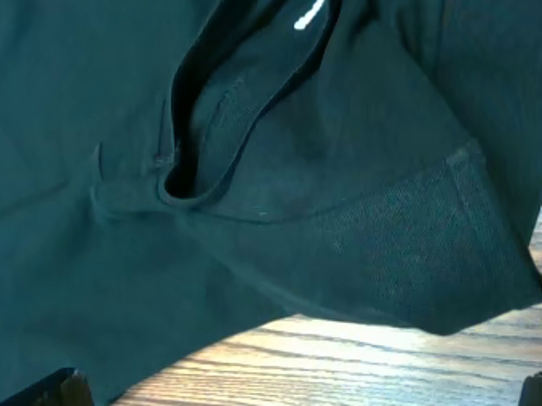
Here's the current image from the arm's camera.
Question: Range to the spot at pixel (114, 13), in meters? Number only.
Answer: 0.302

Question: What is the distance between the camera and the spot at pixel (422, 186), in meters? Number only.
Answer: 0.160

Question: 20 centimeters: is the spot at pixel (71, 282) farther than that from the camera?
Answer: Yep.

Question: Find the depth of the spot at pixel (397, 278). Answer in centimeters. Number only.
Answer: 16.9

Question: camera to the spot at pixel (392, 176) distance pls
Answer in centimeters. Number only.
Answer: 16.6

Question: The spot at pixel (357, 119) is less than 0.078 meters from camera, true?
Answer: Nope.

